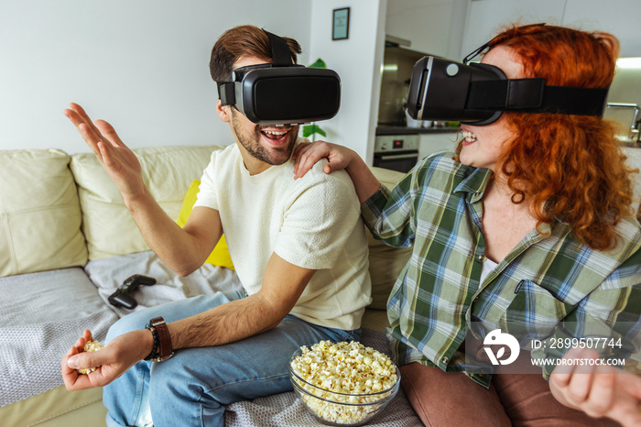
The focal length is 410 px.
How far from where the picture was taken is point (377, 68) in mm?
2930

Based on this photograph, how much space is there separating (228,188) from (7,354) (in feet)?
2.76

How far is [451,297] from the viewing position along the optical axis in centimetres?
94

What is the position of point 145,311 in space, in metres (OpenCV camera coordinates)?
(-0.48, 0.26, 1.11)

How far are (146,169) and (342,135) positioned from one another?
1556 millimetres

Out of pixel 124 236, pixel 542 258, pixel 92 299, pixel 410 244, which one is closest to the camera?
pixel 542 258

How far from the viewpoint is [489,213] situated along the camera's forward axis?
94 centimetres

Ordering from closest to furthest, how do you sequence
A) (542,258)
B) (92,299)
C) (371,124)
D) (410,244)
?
(542,258) → (410,244) → (92,299) → (371,124)

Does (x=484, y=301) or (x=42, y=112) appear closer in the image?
(x=484, y=301)

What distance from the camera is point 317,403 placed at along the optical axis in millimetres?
802

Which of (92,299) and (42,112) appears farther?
(42,112)

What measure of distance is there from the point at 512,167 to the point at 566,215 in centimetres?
14

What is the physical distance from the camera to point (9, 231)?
67.7 inches

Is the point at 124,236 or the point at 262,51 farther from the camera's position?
the point at 124,236

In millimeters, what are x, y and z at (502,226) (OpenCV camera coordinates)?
(407, 30, 915)

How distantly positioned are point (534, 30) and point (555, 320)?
573 millimetres

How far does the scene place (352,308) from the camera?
1072 mm

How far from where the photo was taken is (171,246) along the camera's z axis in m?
1.04

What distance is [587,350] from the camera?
1.28 feet

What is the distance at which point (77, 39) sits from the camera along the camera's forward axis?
2109 millimetres

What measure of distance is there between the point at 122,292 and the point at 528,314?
1.38 meters

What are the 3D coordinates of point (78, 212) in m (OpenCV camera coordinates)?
(-1.16, -0.01, 1.95)

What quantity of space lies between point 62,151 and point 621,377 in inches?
90.4
